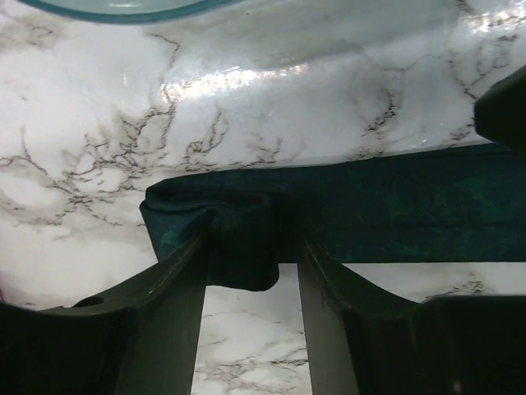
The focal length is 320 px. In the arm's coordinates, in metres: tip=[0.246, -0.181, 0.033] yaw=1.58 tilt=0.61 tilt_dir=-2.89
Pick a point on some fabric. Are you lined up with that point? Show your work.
Fabric: at (446, 205)
Going straight down, the gripper lands at: (251, 241)
Offset right in the image ≈ 0.085 m
Offset up in the image ≈ 0.018 m
Image right, in the arm's axes = (cos(yaw), sin(yaw)) = (cos(1.58), sin(1.58)) = (-0.009, 1.000)
Image up, in the arm's axes = (-sin(yaw), cos(yaw)) = (-1.000, -0.009)
Move = offset right × image right + offset up × image up = 0.085 × (-0.009, 1.000) + 0.018 × (-1.000, -0.009) = (-0.019, 0.085) m
Goal = tip + move = (0.246, -0.181) + (-0.019, 0.085) = (0.227, -0.096) m
Length of the move = √((-0.019)² + 0.085²) = 0.087 m
Lined up (within 0.02 m)? 0.087 ≥ 0.02, so no
